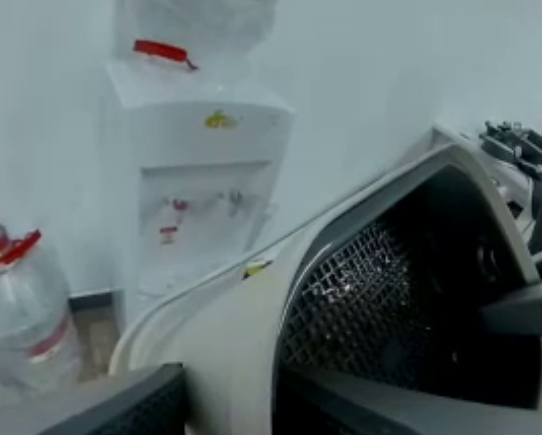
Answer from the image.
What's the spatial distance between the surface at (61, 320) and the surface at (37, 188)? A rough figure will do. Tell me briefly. I get 35cm.
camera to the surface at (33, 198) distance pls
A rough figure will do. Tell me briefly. About 61cm.
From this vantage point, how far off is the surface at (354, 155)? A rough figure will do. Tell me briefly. It's roughly 117cm from the lens.
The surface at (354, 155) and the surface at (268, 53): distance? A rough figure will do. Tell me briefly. I get 58cm.
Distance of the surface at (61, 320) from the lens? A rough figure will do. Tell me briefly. Maybe 65cm.
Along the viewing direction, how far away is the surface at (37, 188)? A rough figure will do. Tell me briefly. Roughly 60cm.
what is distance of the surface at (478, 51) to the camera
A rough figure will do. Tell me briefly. Roughly 120cm.
